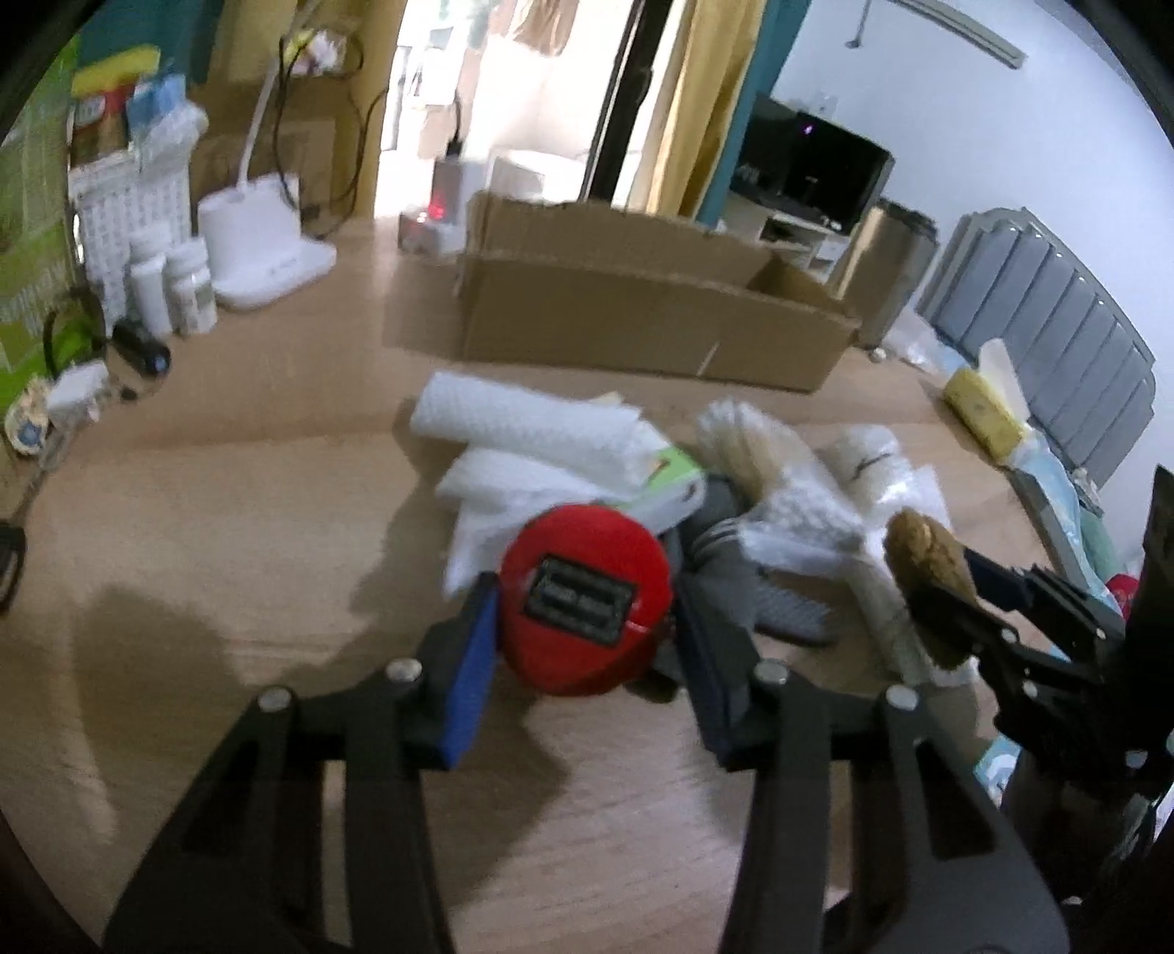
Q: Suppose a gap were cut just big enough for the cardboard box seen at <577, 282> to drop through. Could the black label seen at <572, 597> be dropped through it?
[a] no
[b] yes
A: [b] yes
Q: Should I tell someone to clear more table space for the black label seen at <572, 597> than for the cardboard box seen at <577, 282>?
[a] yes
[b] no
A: [b] no
